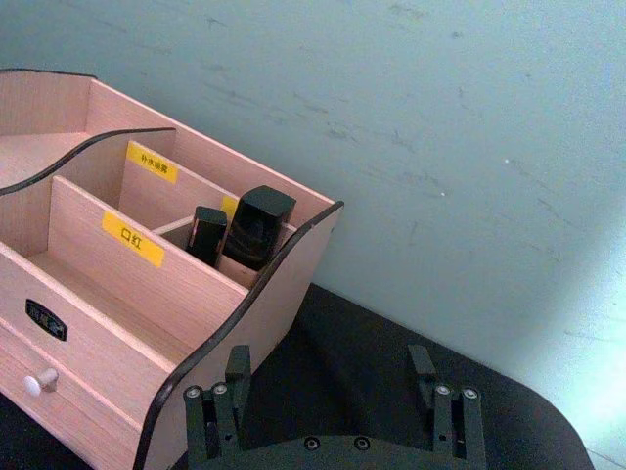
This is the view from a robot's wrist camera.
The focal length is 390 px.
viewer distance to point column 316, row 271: 454 millimeters
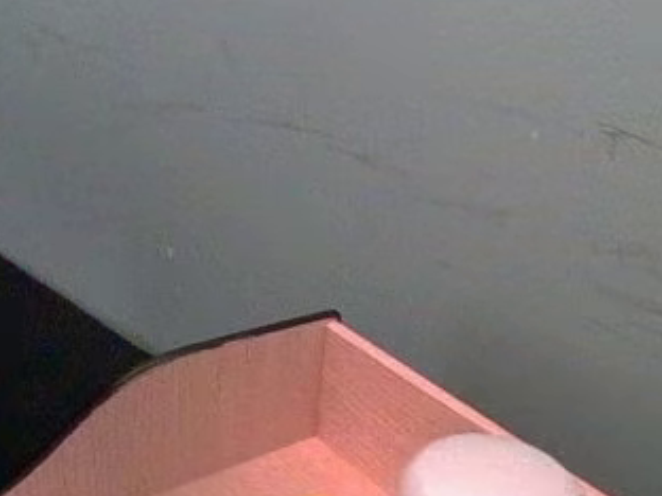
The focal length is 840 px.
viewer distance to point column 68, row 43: 562 millimeters
